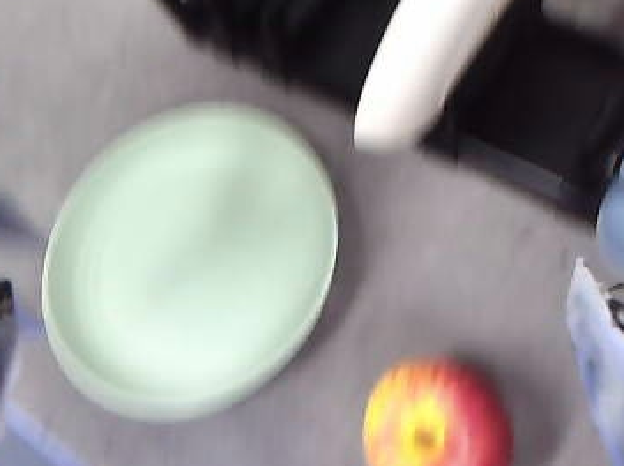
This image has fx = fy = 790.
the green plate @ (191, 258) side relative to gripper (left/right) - left
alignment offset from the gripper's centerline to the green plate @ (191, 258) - left by 3 inches, down by 7 inches
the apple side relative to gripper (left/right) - right
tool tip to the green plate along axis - 13 inches
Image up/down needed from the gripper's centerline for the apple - down
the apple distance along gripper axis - 7 inches
